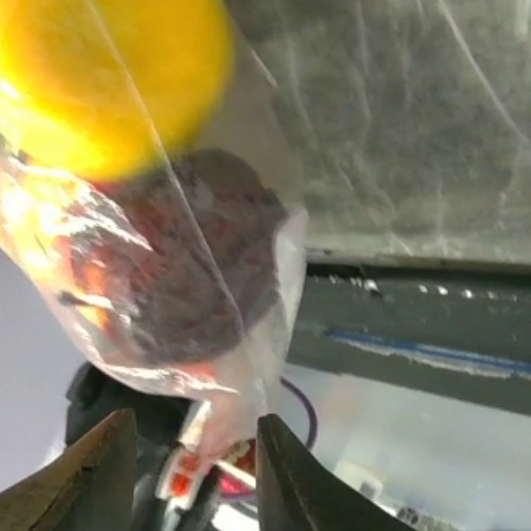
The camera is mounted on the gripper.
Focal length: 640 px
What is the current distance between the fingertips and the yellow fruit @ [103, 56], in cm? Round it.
approximately 11 centimeters
